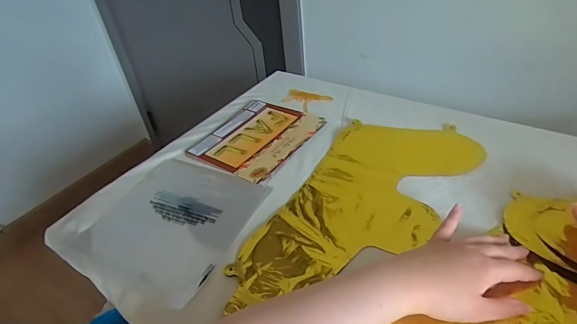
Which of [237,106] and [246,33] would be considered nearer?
[237,106]

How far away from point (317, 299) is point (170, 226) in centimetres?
25.1

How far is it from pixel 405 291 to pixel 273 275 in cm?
14.9

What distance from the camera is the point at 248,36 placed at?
1.18m

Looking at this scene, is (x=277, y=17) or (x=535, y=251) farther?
(x=277, y=17)

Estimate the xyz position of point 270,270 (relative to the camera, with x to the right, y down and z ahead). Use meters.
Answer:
(-0.021, 0.127, 0.426)

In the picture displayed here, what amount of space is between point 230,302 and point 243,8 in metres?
0.96

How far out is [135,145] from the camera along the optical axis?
203.0cm

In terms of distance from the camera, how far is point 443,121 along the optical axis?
633 mm

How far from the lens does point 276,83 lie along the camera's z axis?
0.81 m

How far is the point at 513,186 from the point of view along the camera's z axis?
1.612 feet

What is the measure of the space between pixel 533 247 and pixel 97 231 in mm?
540

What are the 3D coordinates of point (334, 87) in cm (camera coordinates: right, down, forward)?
(9.7, -16.0, 78.3)

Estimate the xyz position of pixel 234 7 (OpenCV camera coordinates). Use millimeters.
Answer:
(-166, -479, 1138)

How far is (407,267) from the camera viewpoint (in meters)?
0.36

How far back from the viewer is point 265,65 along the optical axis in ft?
3.90

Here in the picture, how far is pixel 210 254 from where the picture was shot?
44.8 cm

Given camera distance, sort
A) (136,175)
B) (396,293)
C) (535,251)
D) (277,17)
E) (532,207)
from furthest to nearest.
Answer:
(277,17) > (136,175) > (532,207) > (535,251) > (396,293)

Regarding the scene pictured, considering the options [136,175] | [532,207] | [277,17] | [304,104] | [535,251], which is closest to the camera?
[535,251]

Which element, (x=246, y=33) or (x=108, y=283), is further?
(x=246, y=33)

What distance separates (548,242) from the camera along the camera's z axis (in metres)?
0.41

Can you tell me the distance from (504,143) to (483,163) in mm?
57

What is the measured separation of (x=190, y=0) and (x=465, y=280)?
172.1 cm
